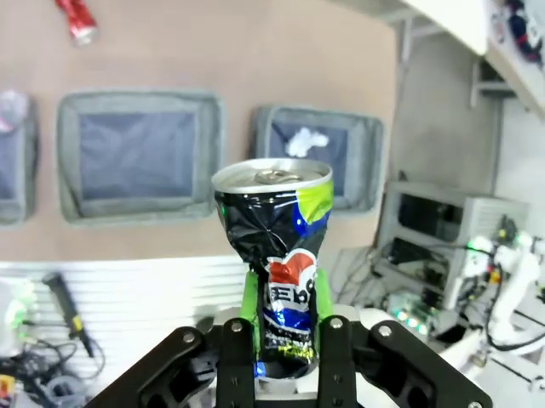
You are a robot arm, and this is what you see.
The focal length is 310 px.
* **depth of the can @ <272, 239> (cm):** 11.4
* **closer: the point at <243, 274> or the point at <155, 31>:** point at <155, 31>
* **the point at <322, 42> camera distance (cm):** 63.1
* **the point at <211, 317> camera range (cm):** 84.3
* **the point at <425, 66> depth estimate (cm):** 193.7
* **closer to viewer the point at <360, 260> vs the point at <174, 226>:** point at <174, 226>
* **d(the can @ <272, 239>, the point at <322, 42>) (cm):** 65.8
